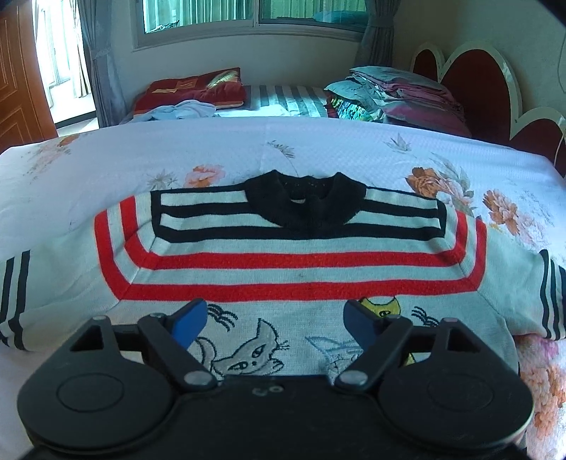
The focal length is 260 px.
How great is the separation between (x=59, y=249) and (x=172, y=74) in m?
1.695

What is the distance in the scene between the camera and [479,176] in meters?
0.394

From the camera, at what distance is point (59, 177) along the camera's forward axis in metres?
0.355

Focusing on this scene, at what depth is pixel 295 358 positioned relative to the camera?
19.3 centimetres

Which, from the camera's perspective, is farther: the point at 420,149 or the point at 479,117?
the point at 479,117

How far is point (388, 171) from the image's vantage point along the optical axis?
380 millimetres

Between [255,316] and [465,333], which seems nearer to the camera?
[465,333]

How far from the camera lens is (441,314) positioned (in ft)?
0.701

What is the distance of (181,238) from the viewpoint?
0.275 m

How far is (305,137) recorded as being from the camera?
43.6 centimetres

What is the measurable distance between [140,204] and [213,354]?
0.204 metres

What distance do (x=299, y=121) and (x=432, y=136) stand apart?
1.009 ft

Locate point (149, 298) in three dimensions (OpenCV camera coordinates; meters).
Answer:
(-0.119, 0.055, 0.220)

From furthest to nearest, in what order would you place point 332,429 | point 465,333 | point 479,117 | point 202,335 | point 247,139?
point 479,117 > point 247,139 > point 202,335 > point 465,333 > point 332,429

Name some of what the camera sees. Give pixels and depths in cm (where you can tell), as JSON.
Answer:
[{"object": "wooden door", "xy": [17, 81]}, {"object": "red cushion", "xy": [191, 92], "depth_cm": 120.9}, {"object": "small knit sweater", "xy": [283, 268], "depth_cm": 25.2}, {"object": "window", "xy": [255, 13]}, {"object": "flowered bedspread", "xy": [176, 151], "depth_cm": 39.8}]

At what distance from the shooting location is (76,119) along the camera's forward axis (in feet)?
7.594

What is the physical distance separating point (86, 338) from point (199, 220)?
0.227 metres

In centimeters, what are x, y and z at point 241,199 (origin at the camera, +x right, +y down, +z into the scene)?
(-4.3, -4.8, 31.6)
